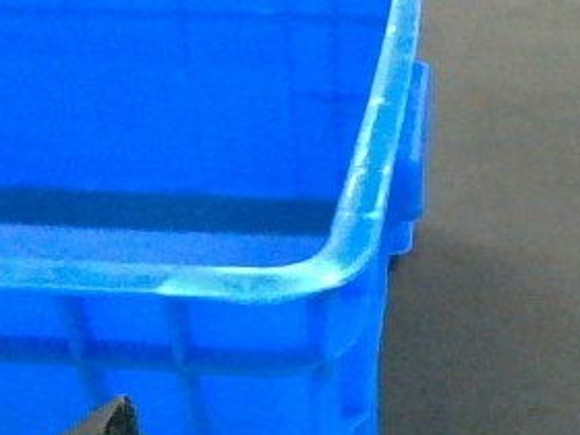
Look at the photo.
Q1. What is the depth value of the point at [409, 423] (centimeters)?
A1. 39.5 cm

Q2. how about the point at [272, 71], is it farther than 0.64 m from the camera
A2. no

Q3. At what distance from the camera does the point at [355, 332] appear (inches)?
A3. 9.5 in

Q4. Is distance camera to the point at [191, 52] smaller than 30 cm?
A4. no

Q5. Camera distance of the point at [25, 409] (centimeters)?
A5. 25.0 cm

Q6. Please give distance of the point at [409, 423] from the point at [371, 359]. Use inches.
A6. 5.5 in

